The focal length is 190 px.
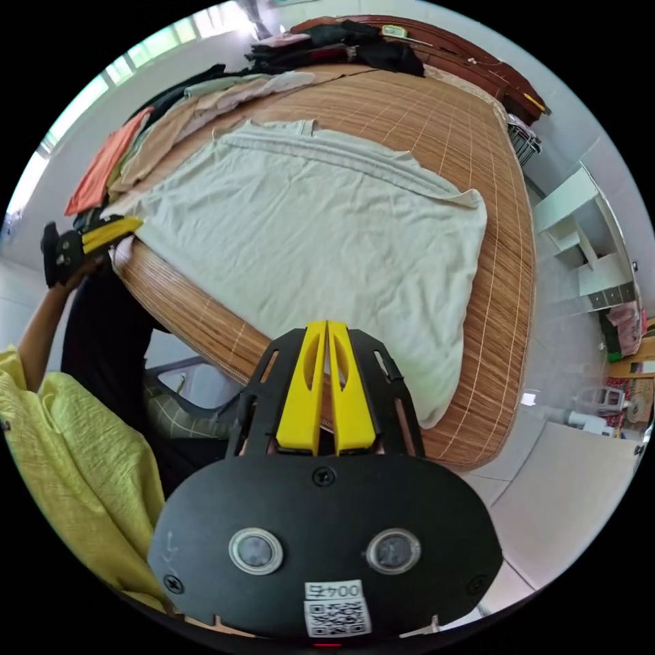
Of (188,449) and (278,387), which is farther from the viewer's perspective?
(188,449)

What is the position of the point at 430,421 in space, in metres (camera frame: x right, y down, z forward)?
(0.099, 0.087, 0.158)

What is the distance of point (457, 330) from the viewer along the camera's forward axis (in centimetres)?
17.9

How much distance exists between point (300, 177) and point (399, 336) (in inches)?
10.87

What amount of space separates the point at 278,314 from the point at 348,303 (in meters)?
0.073

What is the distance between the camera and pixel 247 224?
0.219m

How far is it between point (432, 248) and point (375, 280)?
100 millimetres

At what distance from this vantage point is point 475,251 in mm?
208

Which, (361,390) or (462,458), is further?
(462,458)

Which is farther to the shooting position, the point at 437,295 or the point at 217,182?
the point at 217,182

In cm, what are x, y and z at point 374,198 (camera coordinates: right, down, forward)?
(6.6, -19.1, 22.9)

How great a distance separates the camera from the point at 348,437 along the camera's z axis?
0.199ft

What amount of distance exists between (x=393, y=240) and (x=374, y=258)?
41 mm

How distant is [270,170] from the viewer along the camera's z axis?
0.786 feet

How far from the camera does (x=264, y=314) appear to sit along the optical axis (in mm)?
191

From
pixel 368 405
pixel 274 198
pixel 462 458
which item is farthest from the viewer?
pixel 274 198

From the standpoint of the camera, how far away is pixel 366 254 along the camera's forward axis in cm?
21.1

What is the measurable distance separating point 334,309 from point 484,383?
0.686ft

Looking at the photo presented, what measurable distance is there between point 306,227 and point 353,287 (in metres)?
0.103

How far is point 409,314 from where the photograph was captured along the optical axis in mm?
190

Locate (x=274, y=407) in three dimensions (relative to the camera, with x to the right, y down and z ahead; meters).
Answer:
(-0.021, 0.029, 0.068)

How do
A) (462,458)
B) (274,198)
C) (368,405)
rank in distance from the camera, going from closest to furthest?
1. (368,405)
2. (462,458)
3. (274,198)

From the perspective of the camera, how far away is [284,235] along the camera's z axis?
0.704ft
